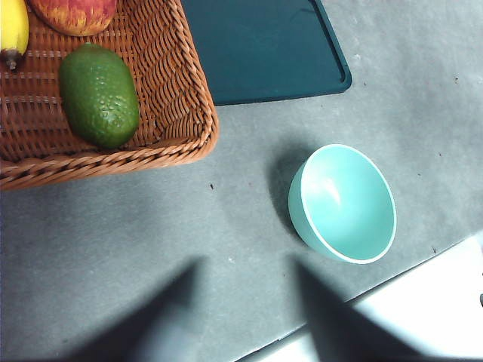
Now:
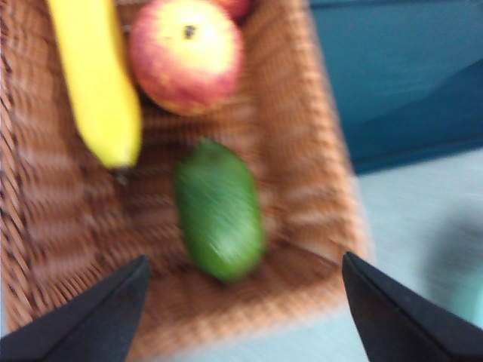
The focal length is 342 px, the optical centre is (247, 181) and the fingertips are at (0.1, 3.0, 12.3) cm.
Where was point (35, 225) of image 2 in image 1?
out of view
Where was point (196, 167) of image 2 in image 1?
[81, 55]
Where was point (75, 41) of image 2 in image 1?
out of view
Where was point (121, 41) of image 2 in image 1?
out of view
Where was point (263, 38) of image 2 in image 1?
out of view
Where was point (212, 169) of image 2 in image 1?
[95, 56]
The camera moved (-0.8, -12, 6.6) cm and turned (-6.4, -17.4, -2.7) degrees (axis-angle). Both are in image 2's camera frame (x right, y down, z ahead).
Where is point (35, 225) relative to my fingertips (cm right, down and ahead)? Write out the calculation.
Match in image 1: out of view, so can't triangulate
Estimated depth ≈ 18.5 cm
Right of the camera = (x − centre x) × depth ÷ focal length = (35 − 247) × 18.5 ÷ 342 = -11.5 cm
Down from the camera = (y − centre y) × depth ÷ focal length = (225 − 181) × 18.5 ÷ 342 = 2.4 cm
From the fingertips = (right, down, depth) − fingertips = (-11.5, 2.4, 18.5) − (0.1, 3.0, 12.3) = (-11.6, -0.6, 6.2) cm
Is that point where the fingertips would close? no
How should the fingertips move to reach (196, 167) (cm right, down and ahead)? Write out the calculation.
Match in image 1: (81, 55)
Lens distortion: small
With the camera's turn undone = (81, 55) rotated by (6.4, 17.4, 2.7) degrees = (198, 18)
Shift in y = 18 − 167 = -149 px
Pixels from centre = 18 − 181 = -163 px
Depth = (focal length × move down − pixels from centre × move ahead) ÷ shift = (342 × (-12) − (-163) × 6.6) ÷ (-149) = (-4104 − (-1075.8)) ÷ (-149) = -3028.2 ÷ (-149) = 20.3 cm
Right of the camera = (x − centre x) × depth ÷ focal length = (196 − 247) × 20.3 ÷ 342 = -3.0 cm
Down from the camera = (y − centre y) × depth ÷ focal length = (167 − 181) × 20.3 ÷ 342 = -0.8 cm
From the fingertips = (right, down, depth) − fingertips = (-3.0, -0.8, 20.3) − (0.1, 3.0, 12.3) = (-3.1, -3.8, 8.0) cm
Is that point where the fingertips would close? no
